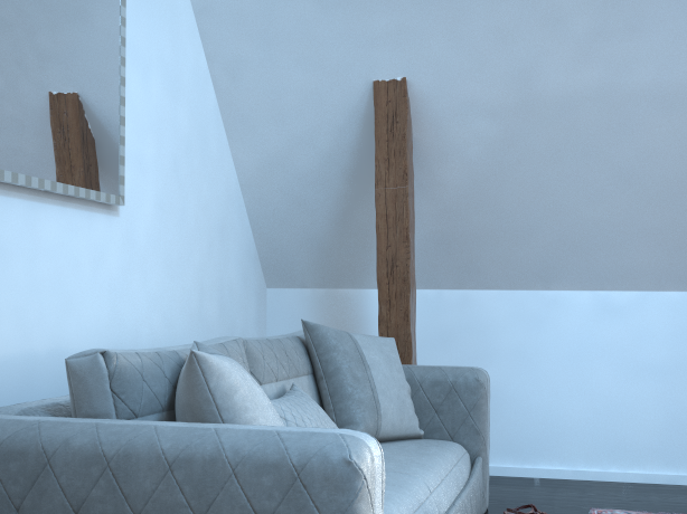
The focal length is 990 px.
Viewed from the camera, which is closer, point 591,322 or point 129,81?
point 129,81

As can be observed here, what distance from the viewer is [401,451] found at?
3.55m

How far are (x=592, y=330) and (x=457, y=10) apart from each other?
69.1 inches

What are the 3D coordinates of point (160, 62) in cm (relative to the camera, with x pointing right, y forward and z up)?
(-74, 409, 79)

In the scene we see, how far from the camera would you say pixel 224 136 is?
4.76m

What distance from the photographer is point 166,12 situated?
163 inches

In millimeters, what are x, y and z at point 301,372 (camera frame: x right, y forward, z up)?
(-156, 3679, -431)

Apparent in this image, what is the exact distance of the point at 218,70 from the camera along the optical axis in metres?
4.58

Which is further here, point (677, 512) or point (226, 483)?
point (677, 512)

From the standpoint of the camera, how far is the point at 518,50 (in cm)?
422

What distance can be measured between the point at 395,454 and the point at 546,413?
169cm

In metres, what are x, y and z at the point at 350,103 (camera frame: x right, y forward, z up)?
(0.03, 4.54, 0.69)

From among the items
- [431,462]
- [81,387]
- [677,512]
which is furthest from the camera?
[677,512]

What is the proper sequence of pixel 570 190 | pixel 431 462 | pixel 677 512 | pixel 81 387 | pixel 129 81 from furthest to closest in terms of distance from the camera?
pixel 570 190, pixel 677 512, pixel 129 81, pixel 431 462, pixel 81 387

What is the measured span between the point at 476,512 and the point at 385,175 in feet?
5.12

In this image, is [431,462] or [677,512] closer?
[431,462]

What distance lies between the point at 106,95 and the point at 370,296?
81.2 inches

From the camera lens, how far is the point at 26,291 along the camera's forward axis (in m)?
3.12

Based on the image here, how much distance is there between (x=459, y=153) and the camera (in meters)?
4.59

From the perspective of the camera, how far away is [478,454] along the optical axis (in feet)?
13.2

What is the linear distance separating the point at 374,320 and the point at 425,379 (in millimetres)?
1142

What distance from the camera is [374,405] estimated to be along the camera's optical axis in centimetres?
372

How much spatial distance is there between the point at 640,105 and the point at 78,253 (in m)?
2.41
